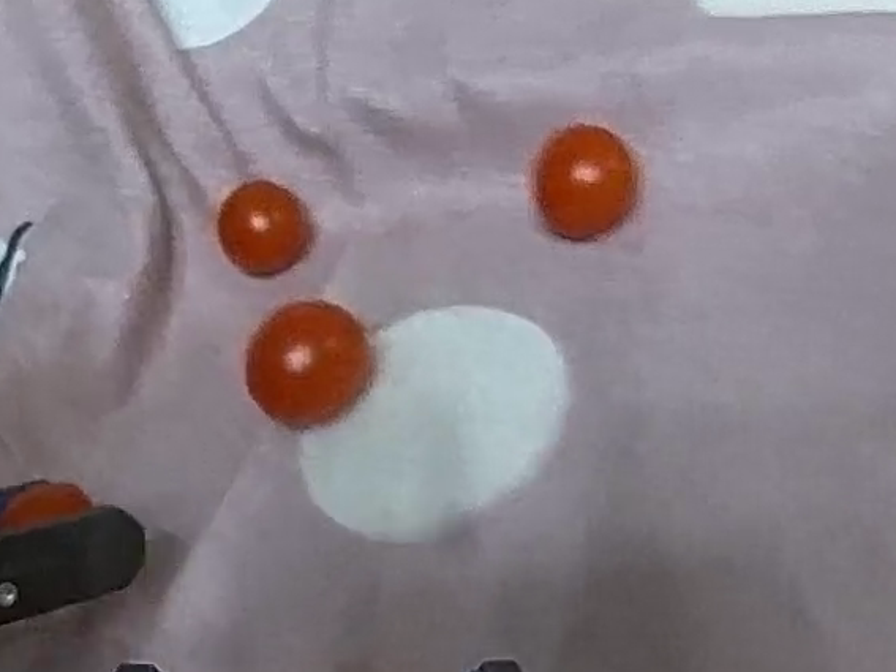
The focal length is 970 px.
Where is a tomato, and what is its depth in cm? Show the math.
Position in the image: (310, 362)
Edge pixels: (247, 364), (373, 364)
Span in the image = 373 - 247 = 126 px
Real span ~ 3.1 cm
Distance = focal length * real span / span in the image = 970 * 3.1 / 126 = 23.9 cm
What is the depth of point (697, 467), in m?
0.19
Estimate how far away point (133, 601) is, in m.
0.23
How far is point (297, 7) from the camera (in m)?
0.29
